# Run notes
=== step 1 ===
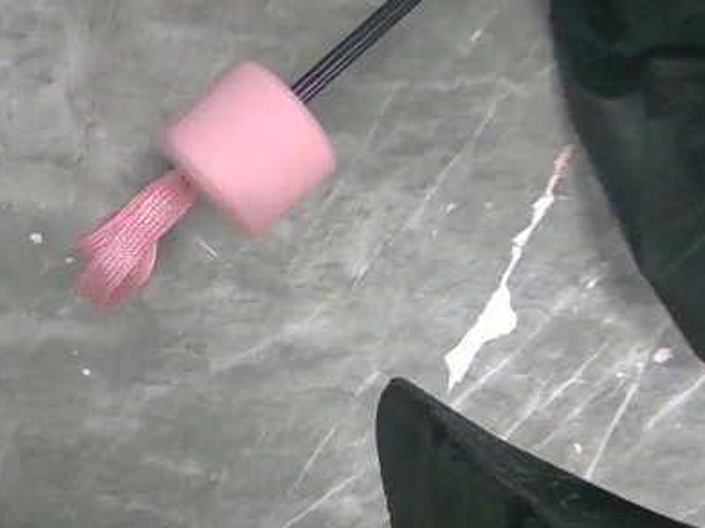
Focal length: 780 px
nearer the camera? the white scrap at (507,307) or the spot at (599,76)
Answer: The spot at (599,76).
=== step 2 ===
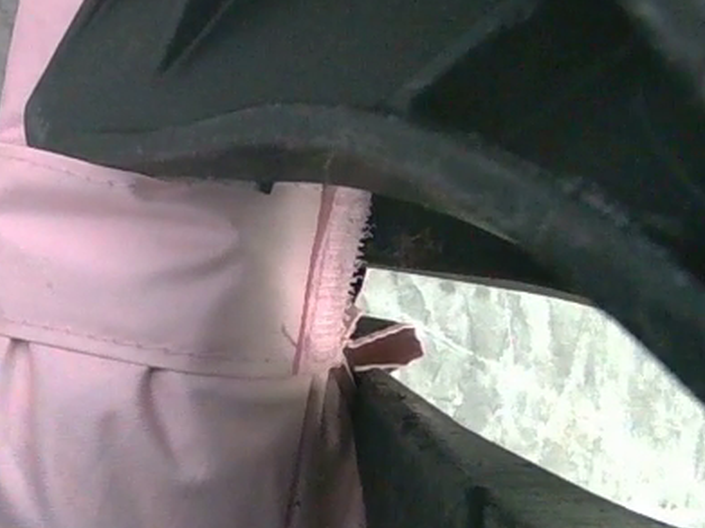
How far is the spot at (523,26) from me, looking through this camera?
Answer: 5.6 cm.
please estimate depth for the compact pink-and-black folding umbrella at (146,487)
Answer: 10.5 cm.
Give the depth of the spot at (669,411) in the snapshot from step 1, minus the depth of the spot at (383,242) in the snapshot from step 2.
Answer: 20.0 cm.
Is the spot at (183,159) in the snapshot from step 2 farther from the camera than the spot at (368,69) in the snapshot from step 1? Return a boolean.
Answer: False
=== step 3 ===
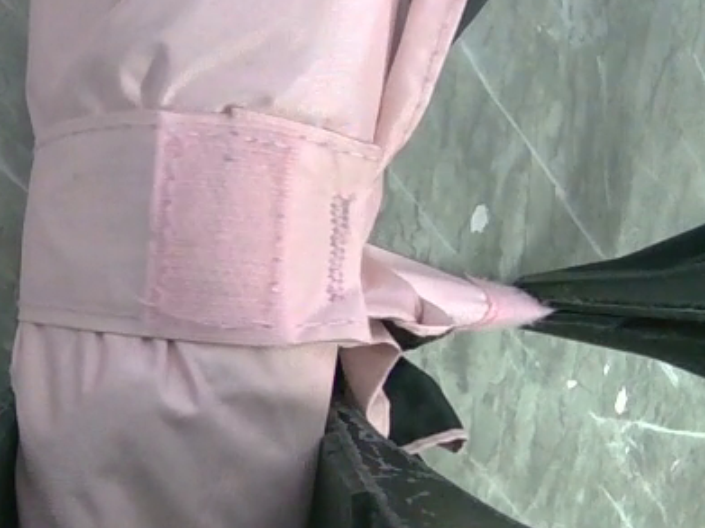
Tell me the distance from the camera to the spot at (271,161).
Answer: 9.1 cm.
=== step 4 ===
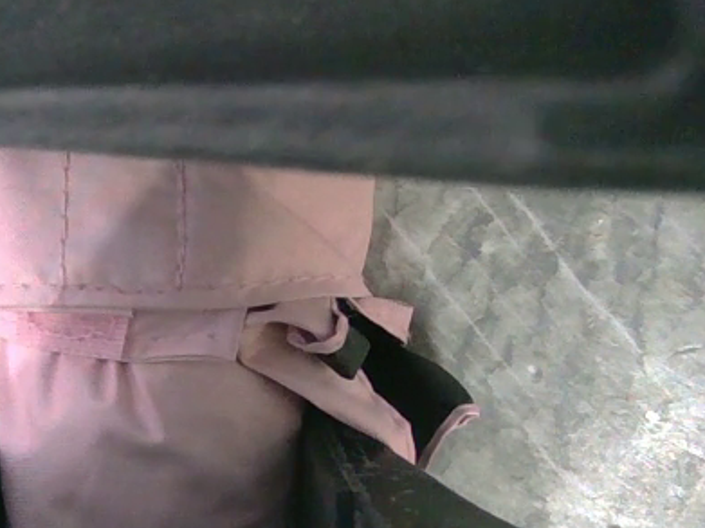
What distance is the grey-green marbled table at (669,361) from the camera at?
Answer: 14.9 cm.
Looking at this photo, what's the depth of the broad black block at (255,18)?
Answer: 4.1 cm.
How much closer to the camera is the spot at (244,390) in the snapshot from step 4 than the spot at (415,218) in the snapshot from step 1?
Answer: 15.4 cm.
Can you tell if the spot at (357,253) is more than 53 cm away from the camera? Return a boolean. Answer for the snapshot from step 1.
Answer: False
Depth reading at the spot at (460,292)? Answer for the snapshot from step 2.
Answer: 21.0 cm.
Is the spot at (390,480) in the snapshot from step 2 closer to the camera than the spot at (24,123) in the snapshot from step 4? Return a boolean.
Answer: False
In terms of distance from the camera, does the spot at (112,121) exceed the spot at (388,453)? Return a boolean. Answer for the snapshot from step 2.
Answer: False
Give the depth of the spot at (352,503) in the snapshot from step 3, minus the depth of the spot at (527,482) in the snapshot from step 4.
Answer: -6.8 cm.
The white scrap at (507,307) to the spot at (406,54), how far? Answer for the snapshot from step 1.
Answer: 9.6 cm.
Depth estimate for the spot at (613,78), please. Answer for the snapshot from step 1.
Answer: 23.9 cm.
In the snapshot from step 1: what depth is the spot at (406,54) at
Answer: 22.6 cm.
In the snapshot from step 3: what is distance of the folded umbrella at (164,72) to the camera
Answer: 8.6 cm.
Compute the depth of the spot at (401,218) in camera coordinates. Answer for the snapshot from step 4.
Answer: 14.8 cm.
